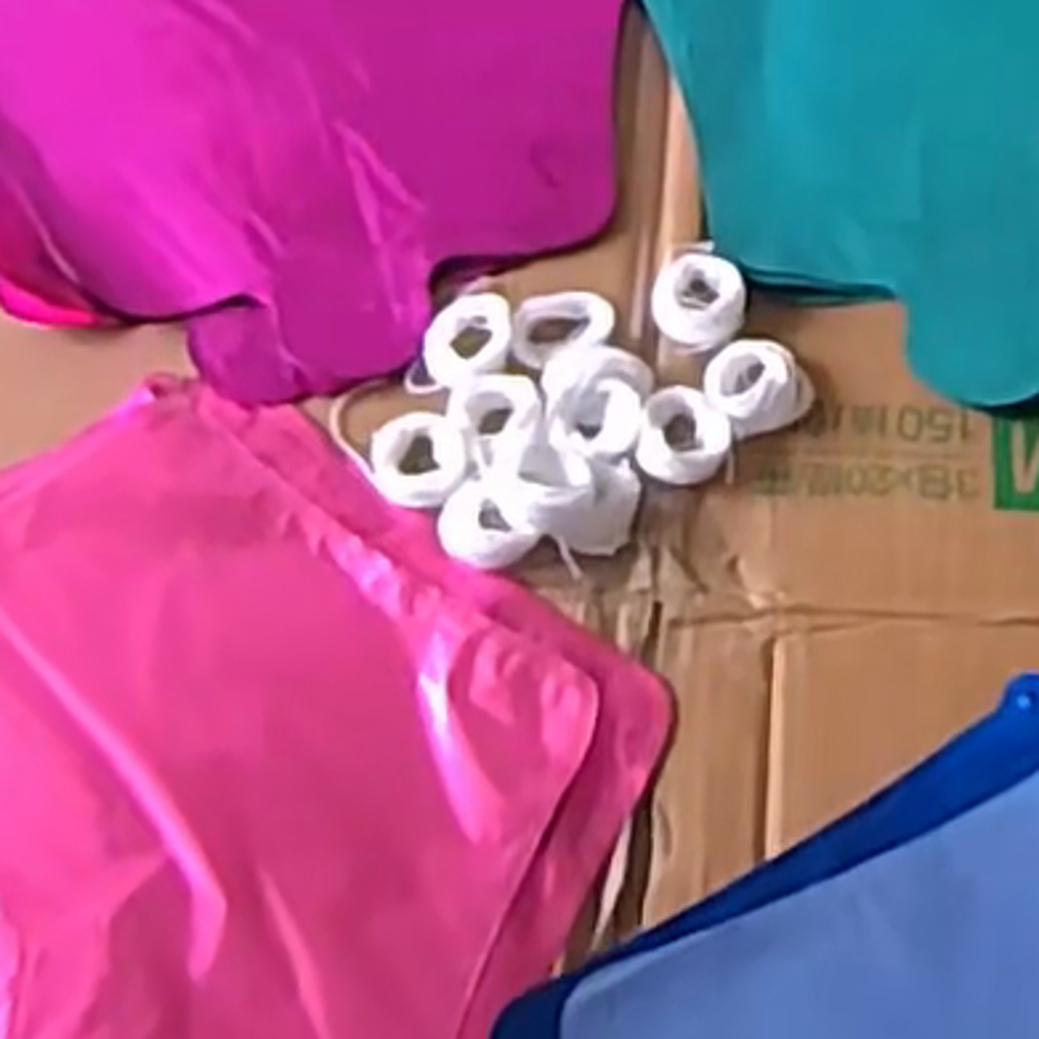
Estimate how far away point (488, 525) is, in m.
0.46
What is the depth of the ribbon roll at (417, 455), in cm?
47.7
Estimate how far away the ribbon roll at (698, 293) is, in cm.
49.6
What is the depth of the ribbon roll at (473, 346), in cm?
49.4
